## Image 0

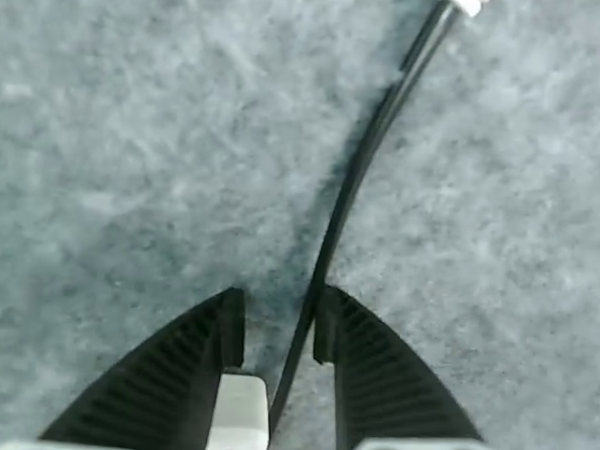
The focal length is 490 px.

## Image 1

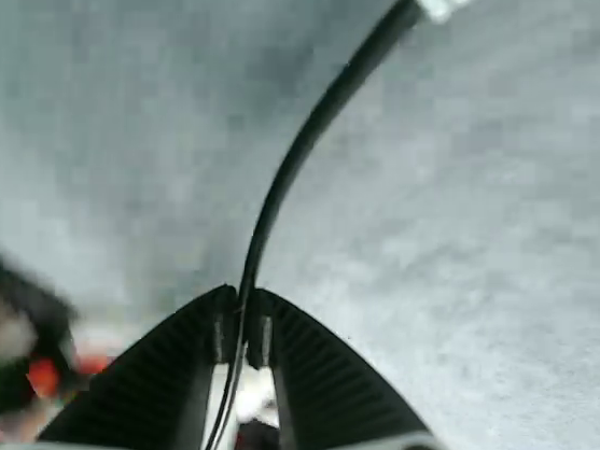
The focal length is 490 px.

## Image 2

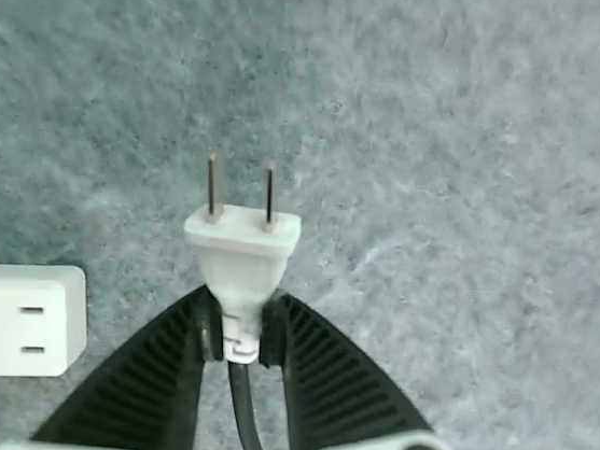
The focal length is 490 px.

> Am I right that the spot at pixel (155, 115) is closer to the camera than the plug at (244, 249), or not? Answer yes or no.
No
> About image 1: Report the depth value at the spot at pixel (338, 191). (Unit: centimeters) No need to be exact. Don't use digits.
Fourteen centimetres
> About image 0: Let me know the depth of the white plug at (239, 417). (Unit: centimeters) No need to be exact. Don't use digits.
Seventeen centimetres
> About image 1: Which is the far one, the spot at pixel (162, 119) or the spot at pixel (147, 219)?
The spot at pixel (147, 219)
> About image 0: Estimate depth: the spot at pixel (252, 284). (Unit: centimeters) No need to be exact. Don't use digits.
Fifteen centimetres
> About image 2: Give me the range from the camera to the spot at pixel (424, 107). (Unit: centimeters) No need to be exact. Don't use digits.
Eighteen centimetres
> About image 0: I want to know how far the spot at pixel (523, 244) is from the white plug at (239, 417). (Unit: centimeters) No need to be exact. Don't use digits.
Ten centimetres
